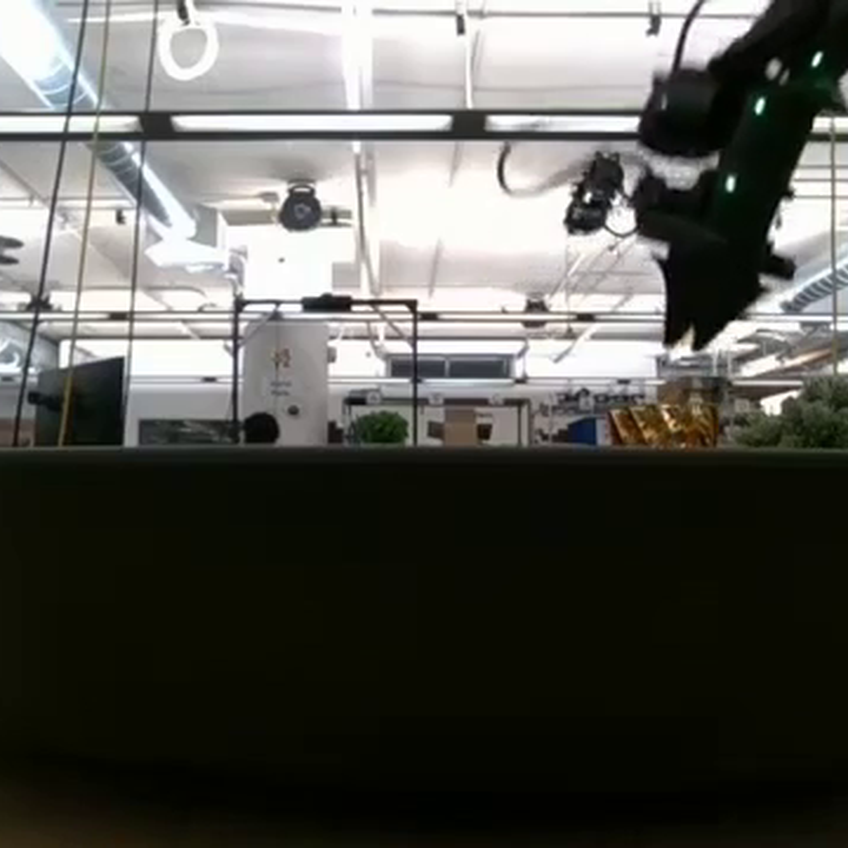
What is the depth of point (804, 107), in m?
0.57
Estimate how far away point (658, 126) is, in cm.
64.9
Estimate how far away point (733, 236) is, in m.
0.60
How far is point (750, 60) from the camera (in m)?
0.58
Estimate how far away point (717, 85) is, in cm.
61.0
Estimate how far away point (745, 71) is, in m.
0.60
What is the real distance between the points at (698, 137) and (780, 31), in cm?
9.0
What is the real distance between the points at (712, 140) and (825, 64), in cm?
9.1
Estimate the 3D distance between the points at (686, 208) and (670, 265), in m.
0.05
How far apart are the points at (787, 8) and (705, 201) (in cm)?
14.0
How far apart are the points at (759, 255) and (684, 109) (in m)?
0.14
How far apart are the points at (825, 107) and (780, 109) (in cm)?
3.2
